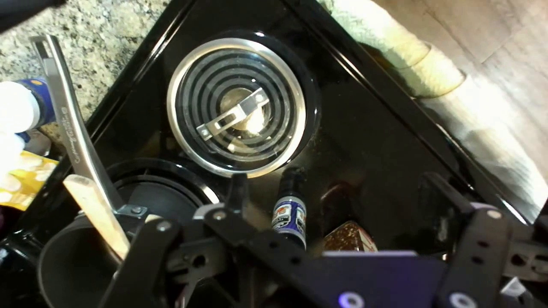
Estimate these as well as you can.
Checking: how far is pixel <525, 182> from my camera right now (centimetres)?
approx. 46.8 cm

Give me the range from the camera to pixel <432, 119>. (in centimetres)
approx. 38.7 cm

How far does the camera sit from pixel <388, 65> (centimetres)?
approx. 45.4 cm

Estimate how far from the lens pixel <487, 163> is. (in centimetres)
approx. 48.5 cm

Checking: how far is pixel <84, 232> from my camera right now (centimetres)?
approx. 39.7 cm

